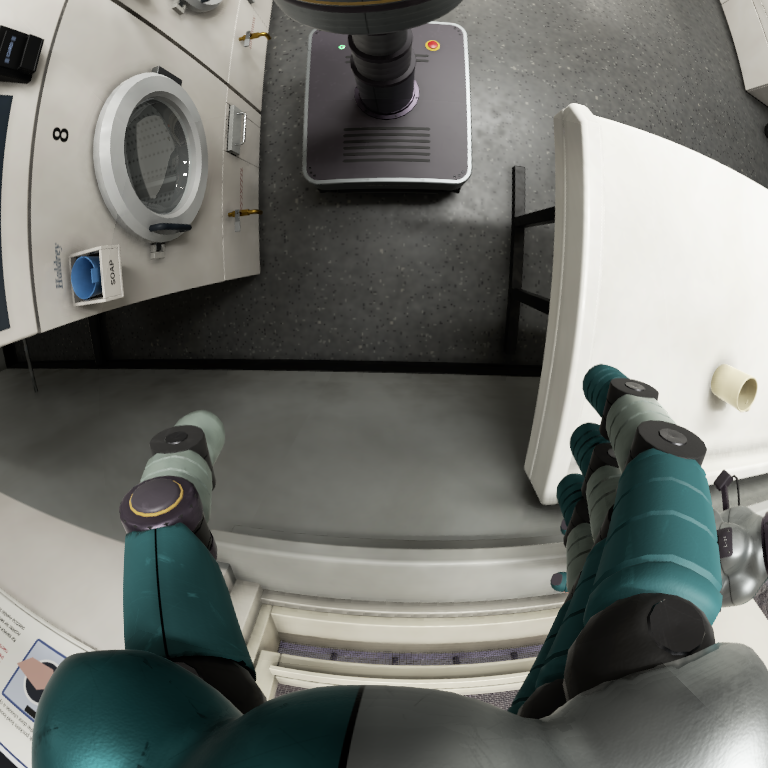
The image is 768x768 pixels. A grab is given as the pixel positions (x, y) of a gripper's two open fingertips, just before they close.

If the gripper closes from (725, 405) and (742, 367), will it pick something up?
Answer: Yes

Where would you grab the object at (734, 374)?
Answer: [[725, 405], [739, 367]]

